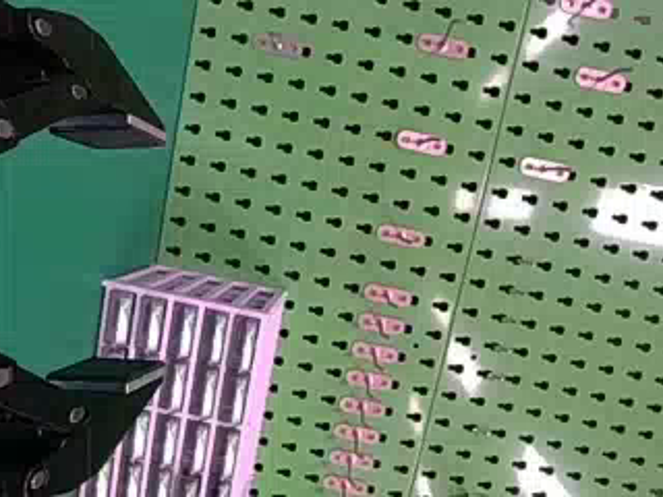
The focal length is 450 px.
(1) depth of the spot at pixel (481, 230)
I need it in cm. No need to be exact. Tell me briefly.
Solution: About 71 centimetres from the camera.
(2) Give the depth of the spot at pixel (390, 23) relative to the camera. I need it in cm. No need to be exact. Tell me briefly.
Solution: I'd say 68 centimetres.
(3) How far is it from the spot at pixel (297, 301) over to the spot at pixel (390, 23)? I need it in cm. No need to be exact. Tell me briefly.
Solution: I get 46 centimetres.
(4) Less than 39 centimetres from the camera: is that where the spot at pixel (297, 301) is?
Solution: No.
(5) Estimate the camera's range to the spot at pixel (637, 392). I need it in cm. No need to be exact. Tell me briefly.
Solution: It's 72 centimetres away.
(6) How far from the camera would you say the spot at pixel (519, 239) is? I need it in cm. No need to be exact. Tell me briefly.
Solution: I'd say 70 centimetres.
